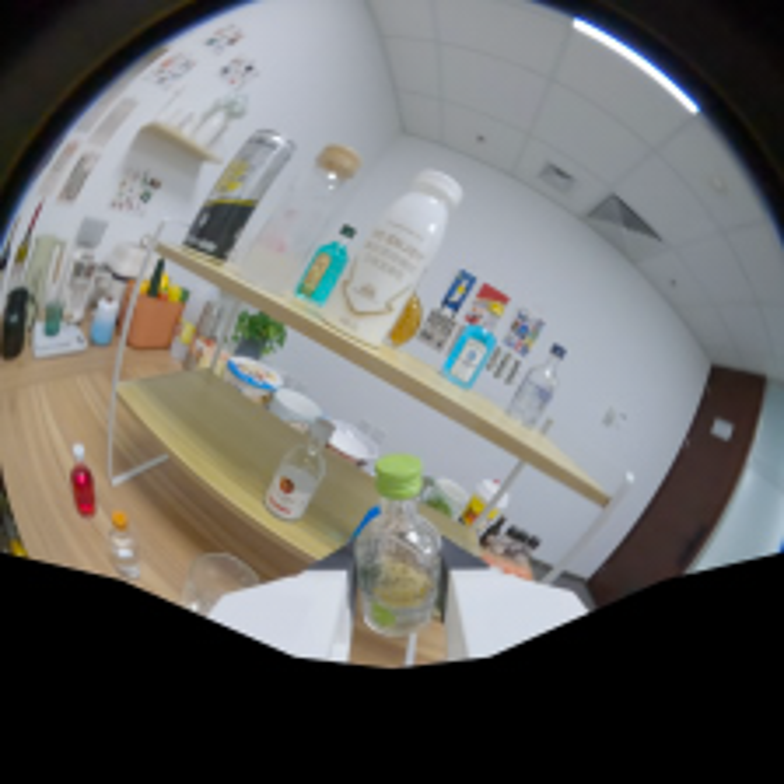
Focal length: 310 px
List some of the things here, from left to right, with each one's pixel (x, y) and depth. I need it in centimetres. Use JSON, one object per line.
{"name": "clear drinking glass", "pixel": [215, 575], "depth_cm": 19.9}
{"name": "green potted plant", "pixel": [260, 334], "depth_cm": 138.6}
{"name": "clear bottle with cork", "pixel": [274, 260], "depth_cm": 21.3}
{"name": "clear glass liquor bottle", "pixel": [299, 474], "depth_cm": 23.2}
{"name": "teal liquid bottle", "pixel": [327, 264], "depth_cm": 31.2}
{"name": "white plastic bottle", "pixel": [386, 271], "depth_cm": 19.7}
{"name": "blue liquid bottle", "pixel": [474, 344], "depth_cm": 29.6}
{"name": "clear glass liquor bottle", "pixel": [533, 393], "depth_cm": 29.7}

